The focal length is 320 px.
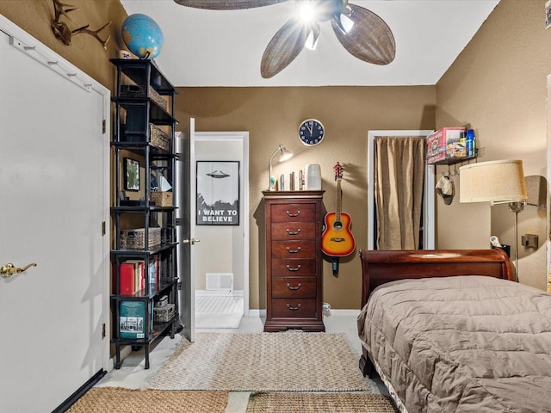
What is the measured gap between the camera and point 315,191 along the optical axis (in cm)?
313

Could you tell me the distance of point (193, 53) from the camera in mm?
3182

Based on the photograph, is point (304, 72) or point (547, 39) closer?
point (547, 39)

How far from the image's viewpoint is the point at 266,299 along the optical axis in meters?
3.29

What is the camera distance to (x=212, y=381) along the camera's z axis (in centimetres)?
225

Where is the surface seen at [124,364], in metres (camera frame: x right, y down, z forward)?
(-1.19, 1.24, 2.54)

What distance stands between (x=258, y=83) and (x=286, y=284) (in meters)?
2.21

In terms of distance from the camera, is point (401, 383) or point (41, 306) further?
point (41, 306)

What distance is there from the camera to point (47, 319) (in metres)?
1.82

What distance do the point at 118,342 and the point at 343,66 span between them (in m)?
3.24

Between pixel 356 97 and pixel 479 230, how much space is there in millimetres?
1875

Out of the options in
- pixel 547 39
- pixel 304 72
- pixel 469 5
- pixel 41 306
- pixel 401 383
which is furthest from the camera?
pixel 304 72

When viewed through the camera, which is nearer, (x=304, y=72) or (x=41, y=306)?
(x=41, y=306)

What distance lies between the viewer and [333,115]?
3662mm

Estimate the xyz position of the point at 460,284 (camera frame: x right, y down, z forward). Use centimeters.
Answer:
(112, 47, 196)

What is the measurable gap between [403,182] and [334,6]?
2586 mm

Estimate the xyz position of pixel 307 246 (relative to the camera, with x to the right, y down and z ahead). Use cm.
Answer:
(32, 39, 318)

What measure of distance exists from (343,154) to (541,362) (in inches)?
111

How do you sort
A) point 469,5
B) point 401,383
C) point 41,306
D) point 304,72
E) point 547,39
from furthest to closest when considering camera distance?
point 304,72, point 469,5, point 547,39, point 41,306, point 401,383

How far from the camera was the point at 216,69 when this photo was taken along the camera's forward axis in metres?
3.39

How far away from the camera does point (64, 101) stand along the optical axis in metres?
1.96

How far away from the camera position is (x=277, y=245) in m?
3.19

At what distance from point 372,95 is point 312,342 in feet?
8.85
